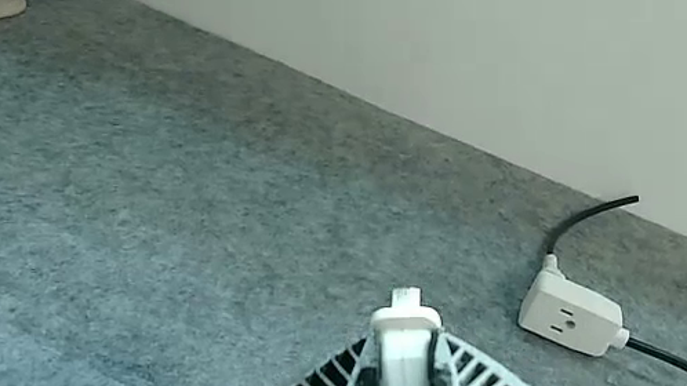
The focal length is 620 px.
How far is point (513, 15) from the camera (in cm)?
41.9
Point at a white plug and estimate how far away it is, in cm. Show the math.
Location: (562, 310)
Endpoints: (531, 288), (627, 336)
Span in pixels = √((627 - 531)² + (336 - 288)²) = 107 px
Physical span ≈ 5.6 cm
Depth = focal length · physical span / span in pixels = 620 · 5.6 / 107 = 32.4 cm
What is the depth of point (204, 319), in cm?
28.0
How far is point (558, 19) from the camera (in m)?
0.41
